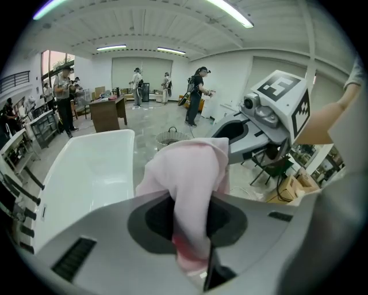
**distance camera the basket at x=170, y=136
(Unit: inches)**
50.2 in

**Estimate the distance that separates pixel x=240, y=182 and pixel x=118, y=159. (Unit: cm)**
166.7 cm

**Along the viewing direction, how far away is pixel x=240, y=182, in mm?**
1162 mm

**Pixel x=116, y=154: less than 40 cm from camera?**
no

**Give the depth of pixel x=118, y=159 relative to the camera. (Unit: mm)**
781 mm

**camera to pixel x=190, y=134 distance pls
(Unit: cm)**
210.8 cm

